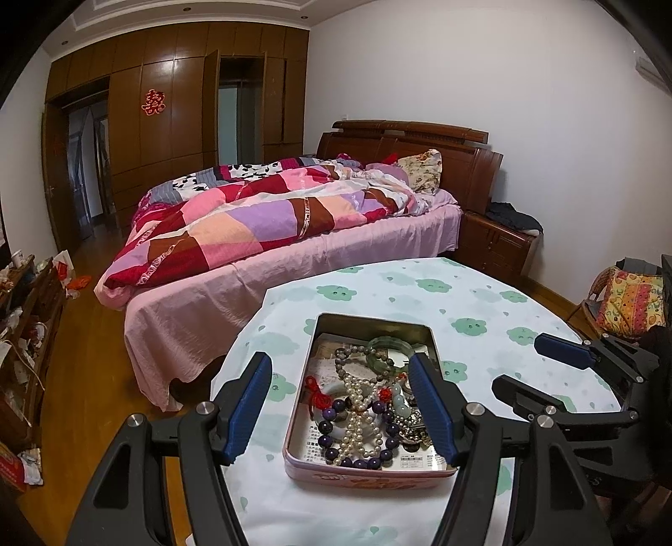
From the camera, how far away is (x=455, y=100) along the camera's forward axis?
1.51 m

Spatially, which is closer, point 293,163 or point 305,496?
point 305,496

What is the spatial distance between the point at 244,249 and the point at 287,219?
21.0 cm

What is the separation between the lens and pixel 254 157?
3.01 meters

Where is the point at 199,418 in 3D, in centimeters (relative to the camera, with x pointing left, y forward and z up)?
(4.5, 6.8, -4.2)

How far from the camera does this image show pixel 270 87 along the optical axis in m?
2.43

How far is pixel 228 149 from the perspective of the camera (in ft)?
10.56

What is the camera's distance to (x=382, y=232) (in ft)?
3.86

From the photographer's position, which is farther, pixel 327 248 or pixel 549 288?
pixel 549 288

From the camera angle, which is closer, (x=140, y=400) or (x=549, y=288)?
(x=140, y=400)

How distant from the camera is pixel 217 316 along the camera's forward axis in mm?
771

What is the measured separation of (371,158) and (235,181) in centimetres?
122.6

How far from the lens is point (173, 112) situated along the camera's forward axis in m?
1.95

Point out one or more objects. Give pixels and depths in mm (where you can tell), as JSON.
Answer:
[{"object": "red knotted cord", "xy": [319, 395]}, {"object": "round table", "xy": [462, 294], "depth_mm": 451}, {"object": "bed", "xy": [294, 261], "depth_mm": 912}, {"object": "purple bead bracelet", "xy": [336, 441]}, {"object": "pearl necklace", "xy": [357, 403]}, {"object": "cushion", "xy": [630, 303]}]

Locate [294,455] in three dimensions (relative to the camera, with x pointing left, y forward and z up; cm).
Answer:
(4.0, 19.8, -15.1)

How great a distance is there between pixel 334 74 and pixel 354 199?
7.971ft

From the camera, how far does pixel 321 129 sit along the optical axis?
2.85 m

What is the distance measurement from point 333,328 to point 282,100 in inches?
138.54
